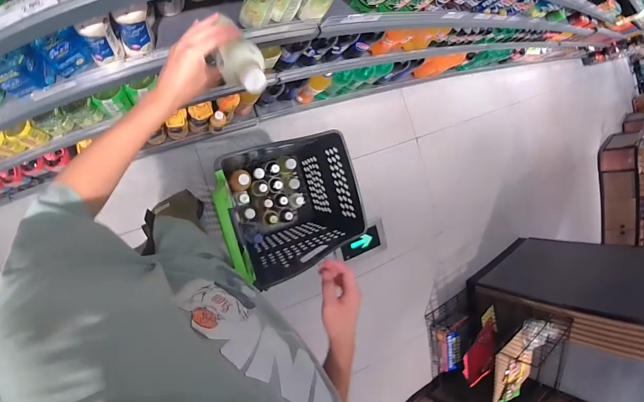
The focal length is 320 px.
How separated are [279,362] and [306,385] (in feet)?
0.129

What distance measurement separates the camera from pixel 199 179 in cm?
137.2

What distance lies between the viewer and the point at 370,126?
1681 mm

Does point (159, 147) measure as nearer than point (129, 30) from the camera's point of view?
No

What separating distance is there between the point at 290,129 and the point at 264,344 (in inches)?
51.17

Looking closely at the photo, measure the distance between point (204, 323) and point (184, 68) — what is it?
1.048 feet

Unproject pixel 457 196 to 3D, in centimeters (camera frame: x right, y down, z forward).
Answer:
(92.5, -1.7, 206.3)

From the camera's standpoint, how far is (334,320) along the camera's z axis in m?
0.479

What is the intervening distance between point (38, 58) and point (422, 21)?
0.937 metres

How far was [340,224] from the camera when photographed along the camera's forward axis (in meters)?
1.240

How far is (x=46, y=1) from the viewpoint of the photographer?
0.209m

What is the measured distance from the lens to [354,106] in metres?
1.584

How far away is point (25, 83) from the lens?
0.340 metres

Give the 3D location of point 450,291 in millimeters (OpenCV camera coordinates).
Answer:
(888, 617, 2013)

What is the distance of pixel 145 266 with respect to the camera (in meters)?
0.295

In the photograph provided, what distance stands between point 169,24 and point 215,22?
0.195 m

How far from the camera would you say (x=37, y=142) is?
645 mm

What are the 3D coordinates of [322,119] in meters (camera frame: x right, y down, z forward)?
(0.006, -0.395, 1.546)

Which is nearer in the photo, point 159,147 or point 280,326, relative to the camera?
point 280,326

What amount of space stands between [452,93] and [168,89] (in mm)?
1972
